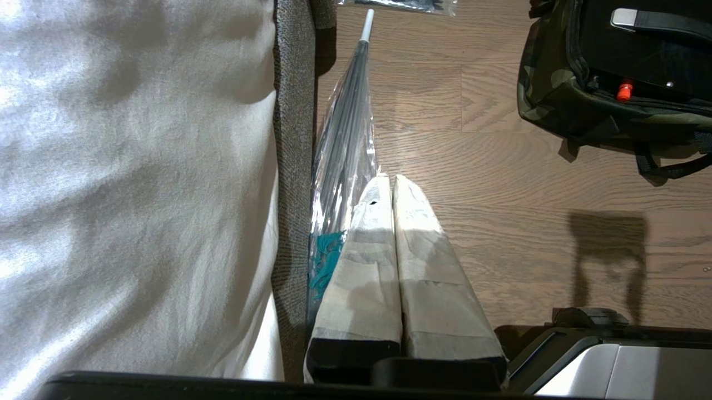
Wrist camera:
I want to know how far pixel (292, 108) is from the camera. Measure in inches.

About 14.5 inches.

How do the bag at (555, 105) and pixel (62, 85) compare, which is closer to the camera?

Pixel (62, 85).

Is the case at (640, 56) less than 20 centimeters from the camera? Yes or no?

No.

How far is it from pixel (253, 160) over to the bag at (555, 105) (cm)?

About 53.0 centimeters.

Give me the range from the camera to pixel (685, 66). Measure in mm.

About 497 millimeters.

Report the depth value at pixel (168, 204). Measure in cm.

About 15.1 centimeters.

